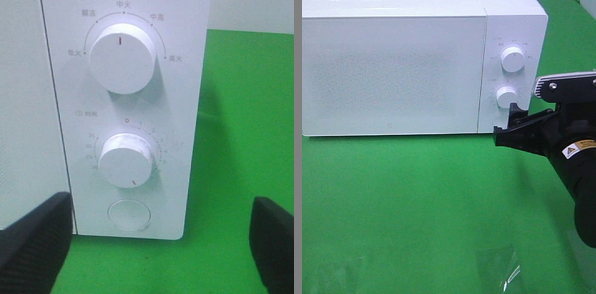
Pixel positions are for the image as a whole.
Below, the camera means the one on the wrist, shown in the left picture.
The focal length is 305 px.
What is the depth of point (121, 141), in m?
0.205
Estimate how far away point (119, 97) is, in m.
0.198
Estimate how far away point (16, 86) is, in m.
0.197
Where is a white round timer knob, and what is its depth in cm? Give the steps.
Pixel: (127, 159)
Edge pixels: (119, 186), (135, 134)
Apparent span = sqrt((135 - 119)^2 + (186 - 134)^2) = 54 px
True span: about 3.9 cm
Distance = focal length * true span / apparent span = 305 * 3.9 / 54 = 22.0 cm
